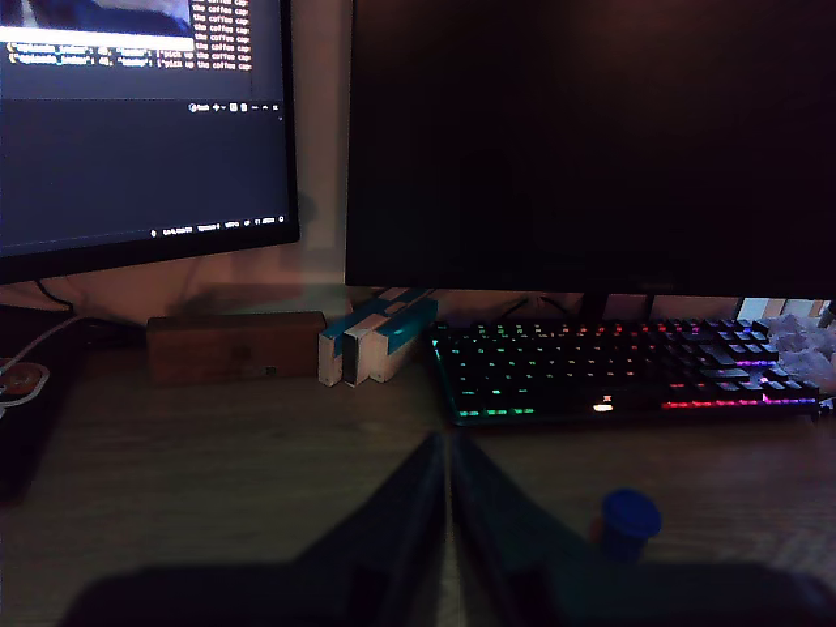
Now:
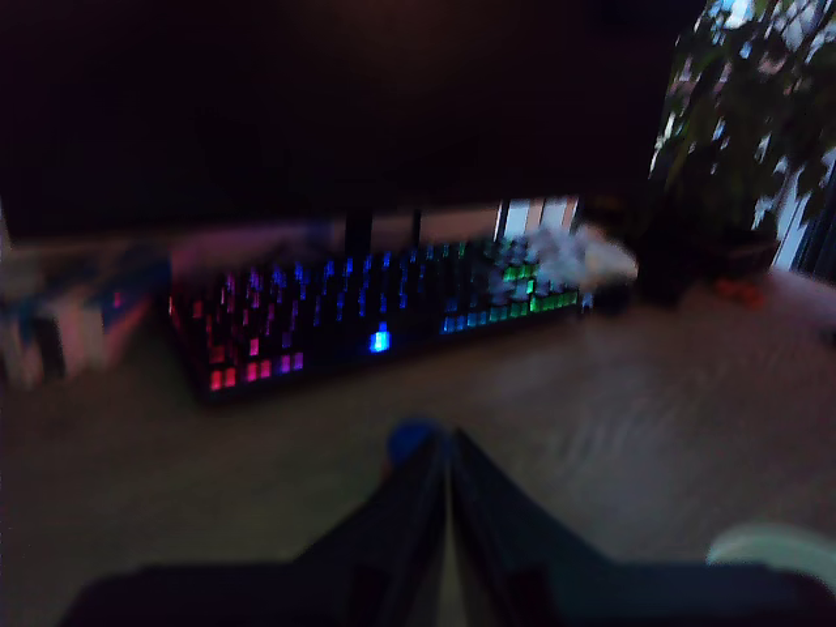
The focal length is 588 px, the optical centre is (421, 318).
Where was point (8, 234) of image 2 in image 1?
[344, 274]
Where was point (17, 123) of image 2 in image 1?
[368, 199]
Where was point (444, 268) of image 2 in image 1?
[675, 343]
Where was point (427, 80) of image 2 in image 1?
[692, 179]
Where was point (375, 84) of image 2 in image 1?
[642, 181]
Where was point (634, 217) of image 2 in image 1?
out of view
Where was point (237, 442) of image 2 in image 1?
hidden
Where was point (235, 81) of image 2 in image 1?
[525, 176]
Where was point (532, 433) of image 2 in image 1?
[743, 524]
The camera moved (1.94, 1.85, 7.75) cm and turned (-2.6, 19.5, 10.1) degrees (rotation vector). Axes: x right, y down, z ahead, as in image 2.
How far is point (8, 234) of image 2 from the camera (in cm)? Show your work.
Same point in image 1: (344, 274)
Lens distortion: small
Corrected for the turn = (344, 274) rotated by (2.6, -19.5, -10.1) degrees = (112, 275)
Disparity in x = 112 - 8 = 104 px
Pixels from centre = 112 - 421 = -309 px
Depth = (focal length · move right - pixels from centre · move ahead) / disparity = (588 · 1.94 - (-309) · 7.75) / 104 = (1140.72 - (-2394.75)) / 104 = 3535.47 / 104 = 34.0 cm
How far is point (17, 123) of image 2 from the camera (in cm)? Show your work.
Same point in image 1: (368, 199)
Lens distortion: small
Corrected for the turn = (368, 199) rotated by (2.6, -19.5, -10.1) degrees = (124, 189)
Disparity in x = 124 - 17 = 107 px
Pixels from centre = 124 - 421 = -297 px
Depth = (focal length · move right - pixels from centre · move ahead) / disparity = (588 · 1.94 - (-297) · 7.75) / 107 = (1140.72 - (-2301.75)) / 107 = 3442.47 / 107 = 32.2 cm
